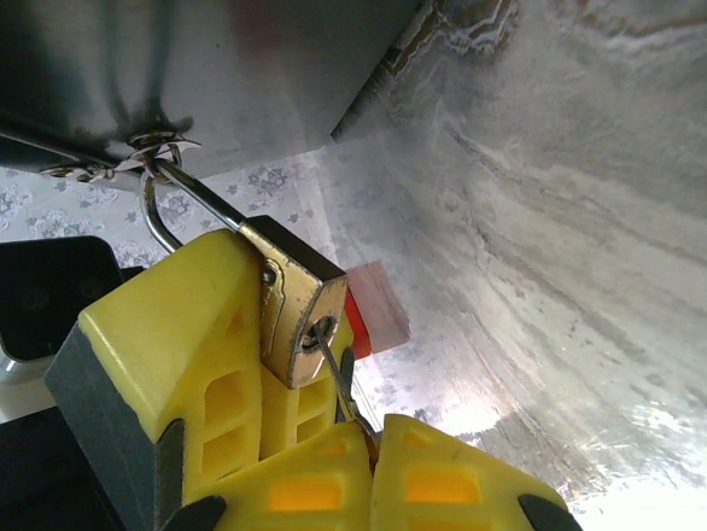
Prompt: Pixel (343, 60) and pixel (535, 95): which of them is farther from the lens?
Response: pixel (343, 60)

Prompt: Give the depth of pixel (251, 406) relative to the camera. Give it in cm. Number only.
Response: 10.4

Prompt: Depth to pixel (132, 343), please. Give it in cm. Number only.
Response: 9.4

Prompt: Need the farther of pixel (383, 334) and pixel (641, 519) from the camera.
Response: pixel (383, 334)

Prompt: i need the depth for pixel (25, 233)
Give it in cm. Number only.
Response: 58.2

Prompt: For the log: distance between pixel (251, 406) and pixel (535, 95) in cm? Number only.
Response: 8.3

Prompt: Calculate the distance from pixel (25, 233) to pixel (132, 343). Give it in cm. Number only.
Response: 60.8

